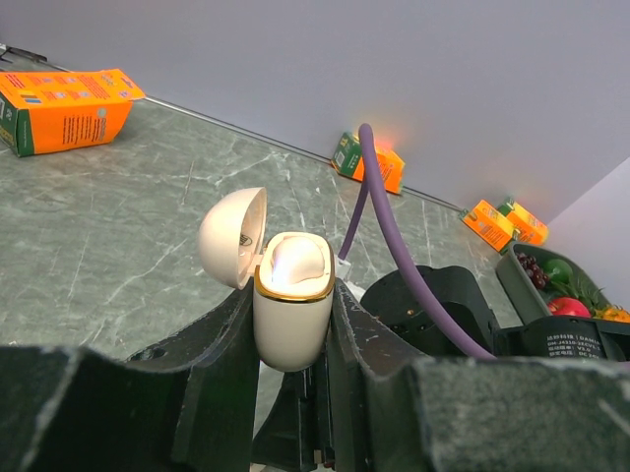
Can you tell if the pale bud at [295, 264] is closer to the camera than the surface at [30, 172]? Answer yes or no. Yes.
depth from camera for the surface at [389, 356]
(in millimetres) 75 millimetres.
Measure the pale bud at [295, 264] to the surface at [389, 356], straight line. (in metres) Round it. 0.04 metres.
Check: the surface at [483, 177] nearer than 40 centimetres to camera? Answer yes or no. No.
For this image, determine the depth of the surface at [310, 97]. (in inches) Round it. 29 inches.
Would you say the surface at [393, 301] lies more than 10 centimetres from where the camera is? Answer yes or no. Yes.
